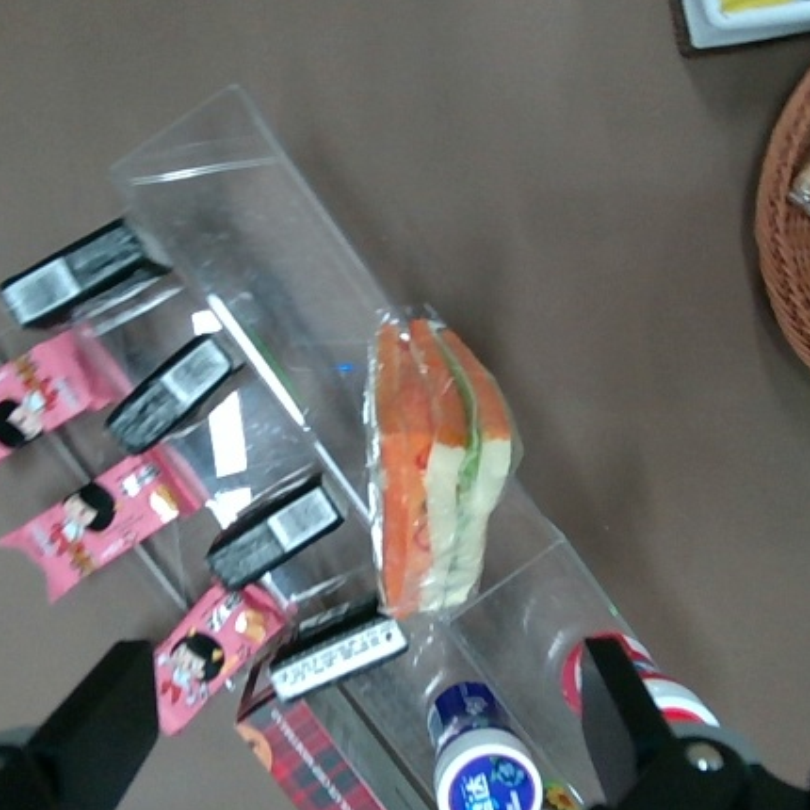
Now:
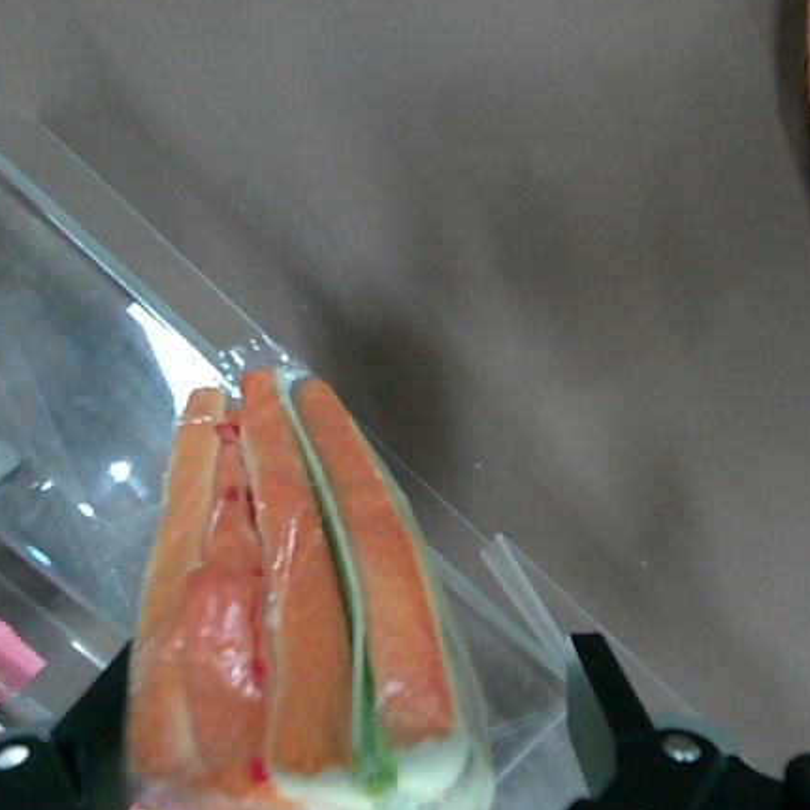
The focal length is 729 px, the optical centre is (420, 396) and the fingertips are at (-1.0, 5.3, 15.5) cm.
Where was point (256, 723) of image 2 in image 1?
[431, 427]
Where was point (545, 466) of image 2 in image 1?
[550, 443]
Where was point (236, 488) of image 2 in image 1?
[410, 364]
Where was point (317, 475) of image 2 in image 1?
[454, 362]
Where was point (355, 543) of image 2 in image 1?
[472, 385]
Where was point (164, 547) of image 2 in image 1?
[383, 378]
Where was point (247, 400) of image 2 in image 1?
[414, 331]
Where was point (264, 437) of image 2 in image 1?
[424, 347]
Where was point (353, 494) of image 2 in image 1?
[471, 371]
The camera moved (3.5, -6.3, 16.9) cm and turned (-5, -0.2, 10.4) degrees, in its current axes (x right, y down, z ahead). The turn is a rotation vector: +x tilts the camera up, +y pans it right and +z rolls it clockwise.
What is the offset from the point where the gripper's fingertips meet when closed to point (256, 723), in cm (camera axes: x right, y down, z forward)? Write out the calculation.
Match in image 1: (431, 427)
Lens distortion: small
Without the rotation = (431, 427) rotated by (5, 0.2, -10.4) degrees = (433, 361)
Shift in y = 361 − 723 = -362 px
Pixels from centre = 361 − 396 = -35 px
Depth = (focal length × move down − pixels from centre × move ahead) / shift = (729 × (-6.3) − (-35) × 16.9) / (-362) = (-4592.7 − (-591.5)) / (-362) = -4001.2 / (-362) = 11.1 cm
Right of the camera = (x − centre x) × depth / focal length = (256 − 420) × 11.1 / 729 = -2.5 cm
Down from the camera = (y − centre y) × depth / focal length = (723 − 396) × 11.1 / 729 = 5.0 cm
Offset = (right, down, depth) − fingertips = (-2.5, 5.0, 11.1) − (-1.0, 5.3, 15.5) = (-1.5, -0.3, -4.4) cm
Between the fingers? maybe
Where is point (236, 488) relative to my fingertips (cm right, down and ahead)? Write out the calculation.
Match in image 1: (410, 364)
Lens distortion: small
Without the rotation = (410, 364) rotated by (5, 0.2, -10.4) degrees = (401, 302)
Shift in y = 302 − 488 = -186 px
Pixels from centre = 302 − 396 = -94 px
Depth = (focal length × move down − pixels from centre × move ahead) / shift = (729 × (-6.3) − (-94) × 16.9) / (-186) = (-4592.7 − (-1588.6)) / (-186) = -3004.1 / (-186) = 16.2 cm
Right of the camera = (x − centre x) × depth / focal length = (236 − 420) × 16.2 / 729 = -4.1 cm
Down from the camera = (y − centre y) × depth / focal length = (488 − 396) × 16.2 / 729 = 2.0 cm
Offset = (right, down, depth) − fingertips = (-4.1, 2.0, 16.2) − (-1.0, 5.3, 15.5) = (-3.1, -3.3, 0.7) cm
Between the fingers? no
